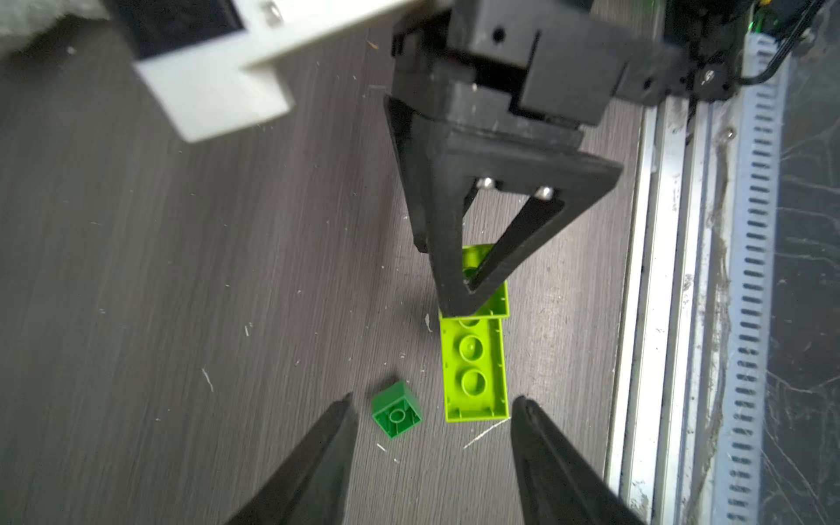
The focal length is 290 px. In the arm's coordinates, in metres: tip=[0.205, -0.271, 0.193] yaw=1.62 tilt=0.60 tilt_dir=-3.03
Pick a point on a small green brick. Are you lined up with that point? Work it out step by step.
Small green brick: pixel (395, 405)
Spot straight below the gripper: (436, 337)
Error right in the image ≈ -0.034 m
Error up in the image ≈ -0.048 m
Image right, in the arm's axes = (cos(yaw), sin(yaw)) = (cos(1.62), sin(1.62)) = (-0.049, 0.999)
Image up, in the arm's axes = (-sin(yaw), cos(yaw)) = (-0.999, -0.049)
Move = error right * image right + error up * image up = -0.034 * (-0.049, 0.999) + (-0.048) * (-0.999, -0.049) = (0.050, -0.032) m
New position = tip + move = (0.205, -0.271) + (0.050, -0.032) = (0.255, -0.303) m
Length of the move = sqrt(0.050^2 + (-0.032)^2) = 0.059 m
Lined up (within 0.02 m)? 0.059 >= 0.02, so no
